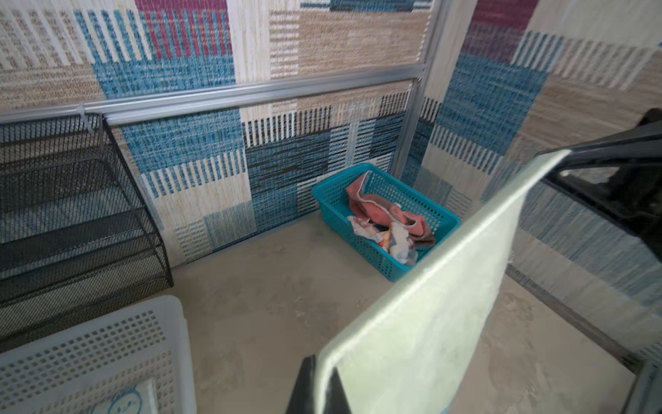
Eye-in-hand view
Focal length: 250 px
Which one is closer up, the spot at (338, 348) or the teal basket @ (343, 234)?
the spot at (338, 348)
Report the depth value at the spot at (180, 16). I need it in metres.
~0.38 m
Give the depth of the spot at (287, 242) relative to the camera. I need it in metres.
~0.71 m
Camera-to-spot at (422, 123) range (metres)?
~0.84 m
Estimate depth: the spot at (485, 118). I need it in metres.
~0.67 m
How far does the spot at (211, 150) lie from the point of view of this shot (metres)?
~0.54 m
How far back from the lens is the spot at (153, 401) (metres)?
~0.41 m
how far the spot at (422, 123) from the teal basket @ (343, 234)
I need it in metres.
~0.44 m
